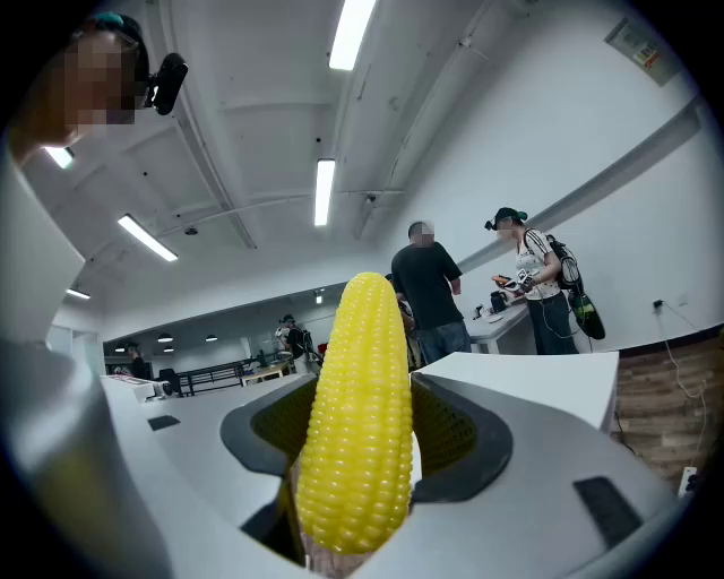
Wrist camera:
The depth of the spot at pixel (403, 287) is 1.30 m.
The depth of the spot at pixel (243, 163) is 1.66 m.
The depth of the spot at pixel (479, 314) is 1.78 m.
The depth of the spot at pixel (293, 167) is 2.01 m.
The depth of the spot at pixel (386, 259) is 3.88 m.
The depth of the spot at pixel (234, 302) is 2.95 m.
